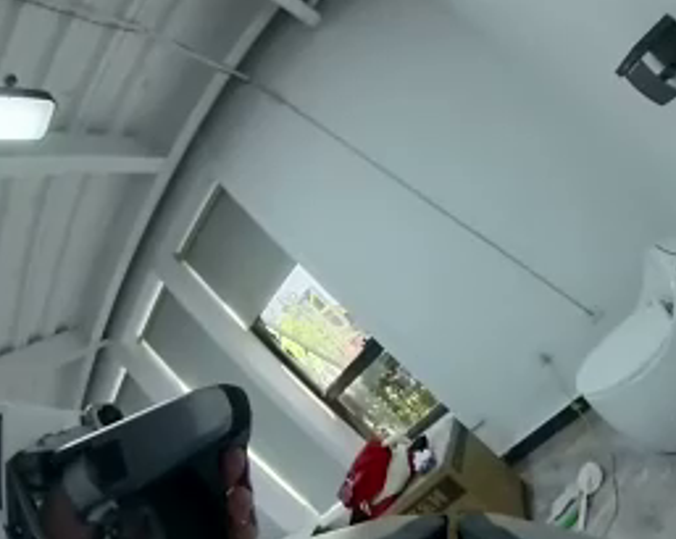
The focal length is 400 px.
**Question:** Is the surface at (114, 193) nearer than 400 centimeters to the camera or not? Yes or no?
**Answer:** Yes

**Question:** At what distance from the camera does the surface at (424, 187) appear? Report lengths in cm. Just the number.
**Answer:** 197.0

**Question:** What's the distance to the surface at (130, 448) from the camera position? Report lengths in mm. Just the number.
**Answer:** 173

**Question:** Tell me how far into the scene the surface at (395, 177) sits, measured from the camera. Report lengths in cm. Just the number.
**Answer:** 202.5

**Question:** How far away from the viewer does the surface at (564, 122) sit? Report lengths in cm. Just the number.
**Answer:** 162.7

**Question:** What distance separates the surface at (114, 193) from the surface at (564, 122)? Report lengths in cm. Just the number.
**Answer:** 262.3

